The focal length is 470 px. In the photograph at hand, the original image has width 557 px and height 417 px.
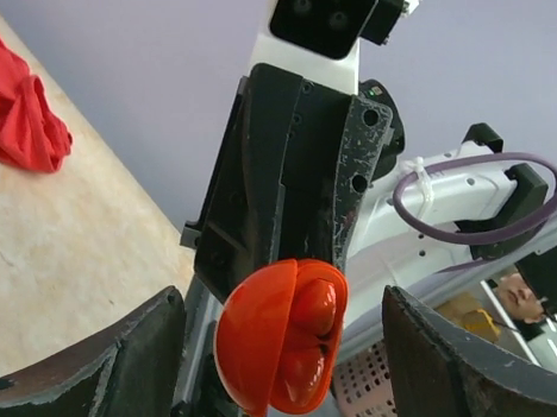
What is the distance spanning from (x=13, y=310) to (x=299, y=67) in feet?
0.99

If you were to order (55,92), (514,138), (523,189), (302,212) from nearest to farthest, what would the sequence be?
(302,212)
(523,189)
(55,92)
(514,138)

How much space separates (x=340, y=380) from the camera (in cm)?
95.8

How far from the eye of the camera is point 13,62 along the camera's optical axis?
508 millimetres

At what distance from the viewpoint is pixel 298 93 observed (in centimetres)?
20.6

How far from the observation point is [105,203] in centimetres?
60.3

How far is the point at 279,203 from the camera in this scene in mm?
184

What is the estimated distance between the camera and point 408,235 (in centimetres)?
49.5

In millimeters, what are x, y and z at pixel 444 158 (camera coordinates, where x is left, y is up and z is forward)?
(-150, 45, 422)

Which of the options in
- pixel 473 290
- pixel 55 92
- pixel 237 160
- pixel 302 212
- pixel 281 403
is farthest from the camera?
pixel 473 290

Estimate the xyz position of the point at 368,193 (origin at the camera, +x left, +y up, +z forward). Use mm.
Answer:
(-72, 12, 375)

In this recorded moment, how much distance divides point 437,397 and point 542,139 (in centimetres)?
80.4

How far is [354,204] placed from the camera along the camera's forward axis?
0.647 feet

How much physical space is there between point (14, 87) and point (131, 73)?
0.960 ft

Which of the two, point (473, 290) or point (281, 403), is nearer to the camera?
point (281, 403)

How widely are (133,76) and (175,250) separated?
0.952 ft

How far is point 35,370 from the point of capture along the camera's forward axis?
0.08 metres

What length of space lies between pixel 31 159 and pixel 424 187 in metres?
0.39

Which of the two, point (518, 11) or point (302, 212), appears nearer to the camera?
point (302, 212)

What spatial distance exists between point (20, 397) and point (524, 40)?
2.702 ft

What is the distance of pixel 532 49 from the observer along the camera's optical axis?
721mm

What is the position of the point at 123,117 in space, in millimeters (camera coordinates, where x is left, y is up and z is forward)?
(257, 151, 778)

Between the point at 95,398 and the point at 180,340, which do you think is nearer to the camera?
the point at 95,398
